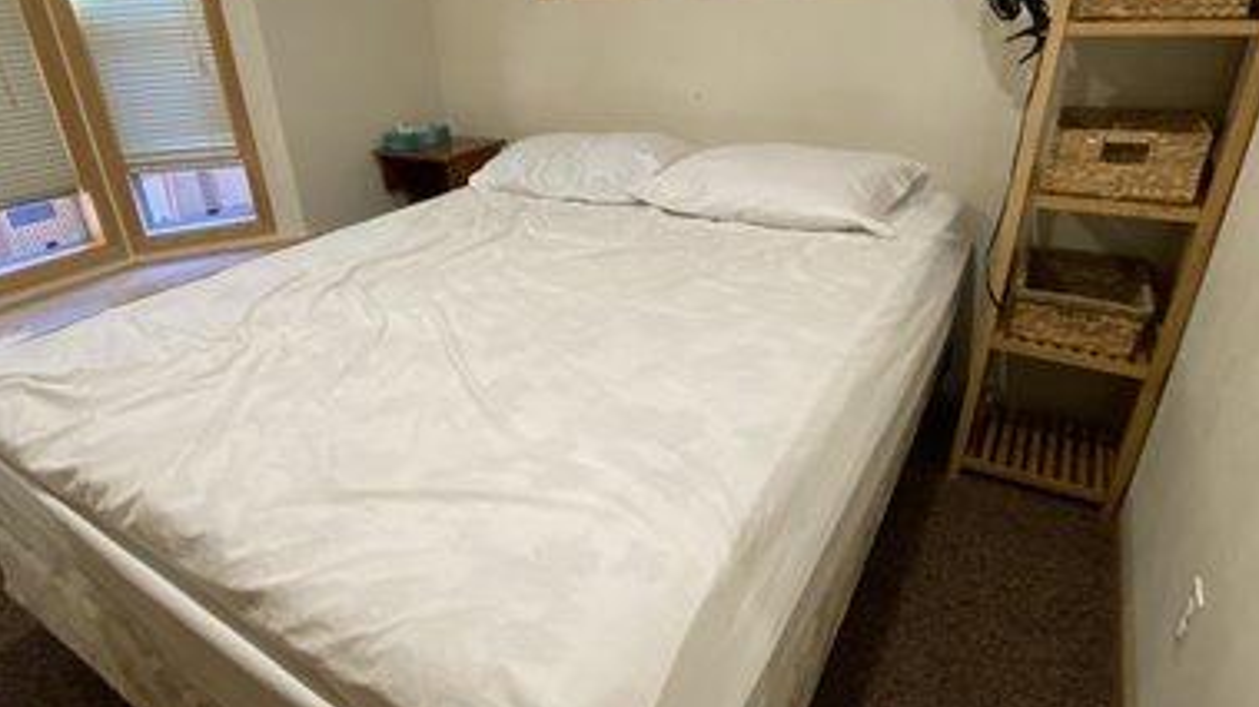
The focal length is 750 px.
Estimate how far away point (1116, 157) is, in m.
1.726
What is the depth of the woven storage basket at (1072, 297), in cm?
193.9
